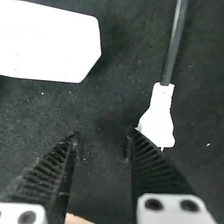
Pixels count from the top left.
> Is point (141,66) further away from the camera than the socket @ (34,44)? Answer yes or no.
yes
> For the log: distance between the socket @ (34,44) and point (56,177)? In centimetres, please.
Straight line: 5.6 cm.
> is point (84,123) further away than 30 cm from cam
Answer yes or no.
no
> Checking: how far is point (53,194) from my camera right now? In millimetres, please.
83 mm or so.
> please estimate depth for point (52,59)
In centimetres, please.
I'd estimate 8.9 cm.
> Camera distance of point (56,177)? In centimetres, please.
About 9.2 cm.
